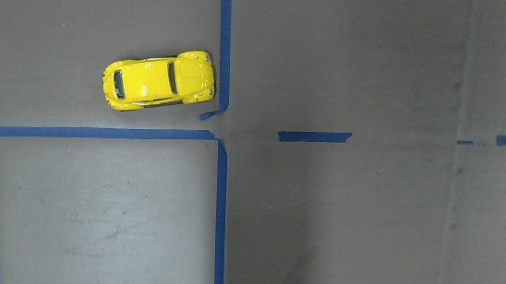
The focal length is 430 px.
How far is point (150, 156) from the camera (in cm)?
43.8
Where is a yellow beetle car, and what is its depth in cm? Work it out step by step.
Location: (183, 78)
Edges: (103, 89), (212, 74)
Span in pixels = √((212 - 103)² + (89 - 74)²) = 110 px
True span ≈ 10.4 cm
Depth = focal length · true span / span in pixels = 430 · 10.4 / 110 = 40.7 cm
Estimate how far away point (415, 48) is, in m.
0.42
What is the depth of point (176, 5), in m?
0.41
